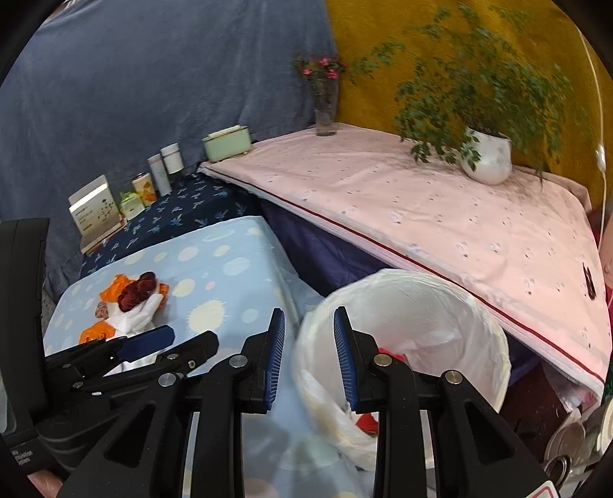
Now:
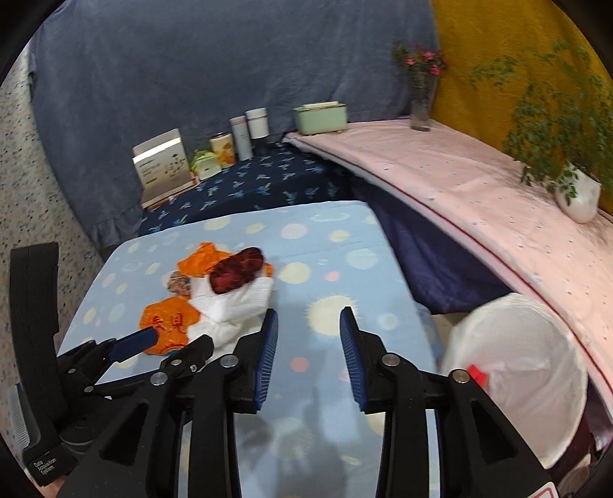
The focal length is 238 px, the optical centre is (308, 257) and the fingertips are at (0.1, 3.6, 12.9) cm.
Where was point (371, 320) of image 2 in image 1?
[235, 317]
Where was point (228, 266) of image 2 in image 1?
[129, 289]
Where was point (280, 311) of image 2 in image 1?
[170, 320]
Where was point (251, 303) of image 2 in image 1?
[140, 314]
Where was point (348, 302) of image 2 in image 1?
[220, 304]
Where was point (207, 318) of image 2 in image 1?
[119, 332]
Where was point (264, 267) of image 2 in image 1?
[158, 287]
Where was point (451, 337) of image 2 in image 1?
[304, 322]
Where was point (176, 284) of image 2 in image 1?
[100, 310]
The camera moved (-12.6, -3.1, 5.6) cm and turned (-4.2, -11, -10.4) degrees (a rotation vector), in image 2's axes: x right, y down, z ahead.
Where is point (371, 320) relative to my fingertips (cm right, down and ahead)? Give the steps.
Match in image 1: (235, 317)
Lens distortion: too large to triangulate
Depth by eye ~ 27.5 cm
Right of the camera ~ 7.7 cm
Down from the camera ~ 7.7 cm
From the fingertips = (right, down, depth) - fingertips = (7.7, 7.7, 27.5) - (0.1, 3.6, 12.9) = (7.6, 4.1, 14.6) cm
Would closing now pinch that exact spot? no
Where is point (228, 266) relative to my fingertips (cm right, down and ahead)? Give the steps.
Match in image 1: (129, 289)
Lens distortion: too large to triangulate
Depth by eye ~ 29.1 cm
Right of the camera ~ -10.1 cm
Down from the camera ~ 1.2 cm
From the fingertips = (right, down, depth) - fingertips = (-10.1, 1.2, 29.1) - (0.1, 3.6, 12.9) = (-10.2, -2.4, 16.2) cm
Would closing now pinch that exact spot? no
